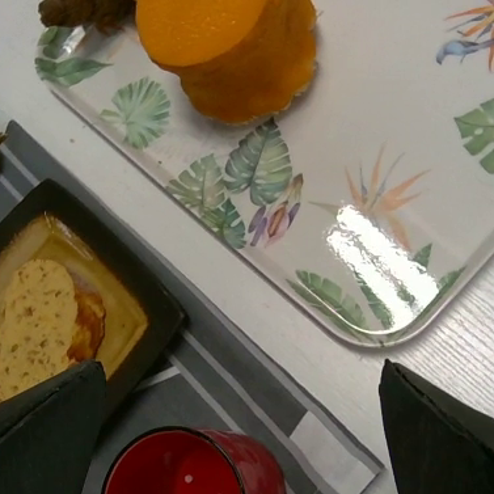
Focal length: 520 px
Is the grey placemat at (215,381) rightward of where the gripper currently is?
no
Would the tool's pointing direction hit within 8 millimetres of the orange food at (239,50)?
no
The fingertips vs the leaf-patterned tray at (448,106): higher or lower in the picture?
In the picture, the fingertips appear lower than the leaf-patterned tray at (448,106).
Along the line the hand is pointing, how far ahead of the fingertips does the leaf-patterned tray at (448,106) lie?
Approx. 256 millimetres.
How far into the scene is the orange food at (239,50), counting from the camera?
About 321 millimetres.
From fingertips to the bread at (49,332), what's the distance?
That's about 286 millimetres.
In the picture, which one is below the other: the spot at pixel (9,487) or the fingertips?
The spot at pixel (9,487) appears below the fingertips in the picture.
